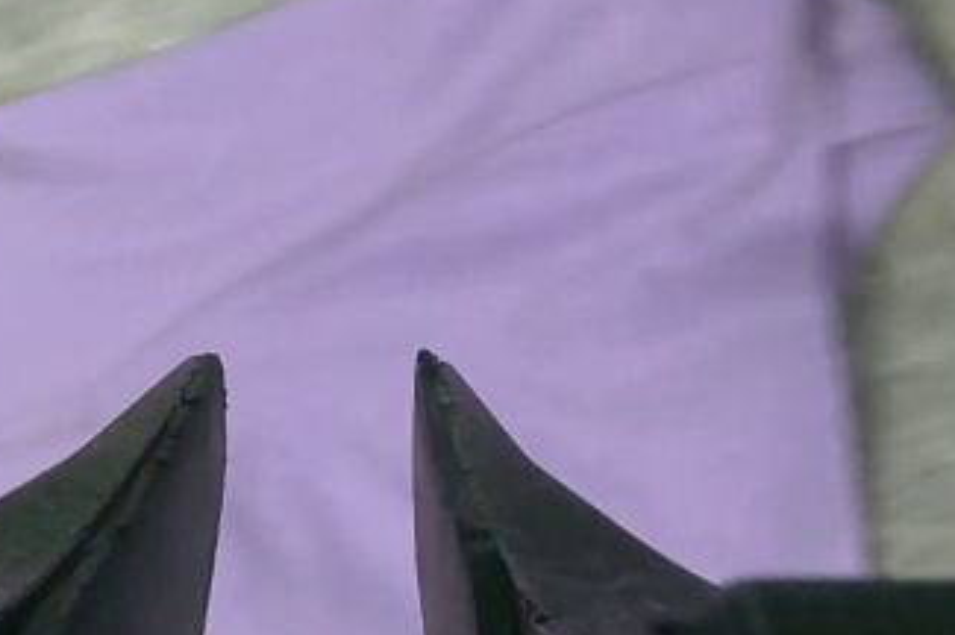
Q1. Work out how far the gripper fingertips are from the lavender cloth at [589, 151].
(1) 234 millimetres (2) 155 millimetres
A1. 2

